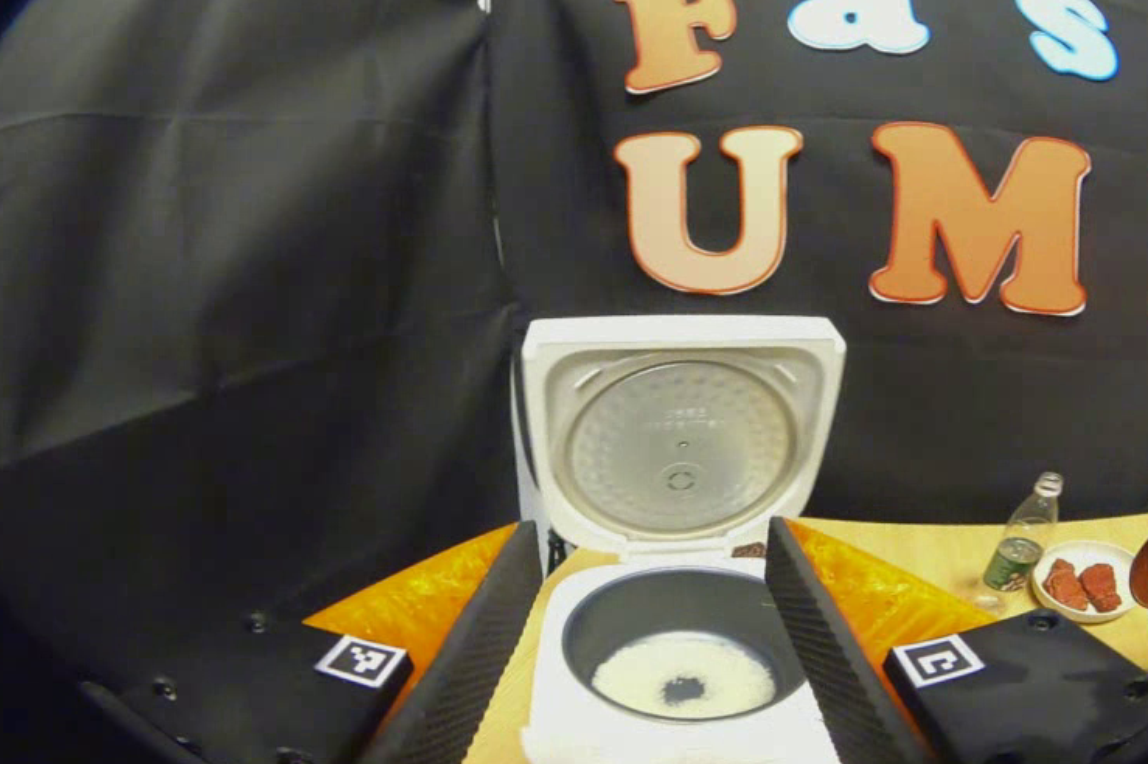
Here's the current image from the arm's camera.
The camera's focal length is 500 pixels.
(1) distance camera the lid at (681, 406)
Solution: about 36.6 centimeters
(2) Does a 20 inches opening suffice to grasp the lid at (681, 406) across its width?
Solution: yes
